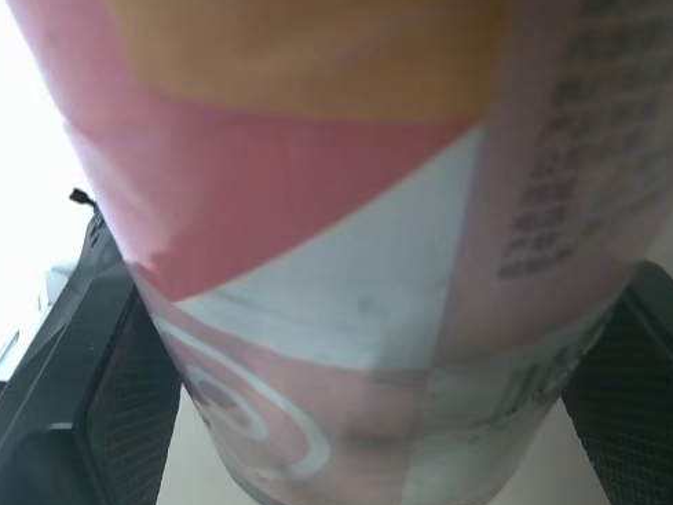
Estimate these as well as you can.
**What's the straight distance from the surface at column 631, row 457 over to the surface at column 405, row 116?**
Around 5.3 centimeters.

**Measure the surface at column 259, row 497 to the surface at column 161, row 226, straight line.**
I'd say 4.2 centimeters.

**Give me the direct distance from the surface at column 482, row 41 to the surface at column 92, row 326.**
Roughly 5.0 centimeters in a straight line.

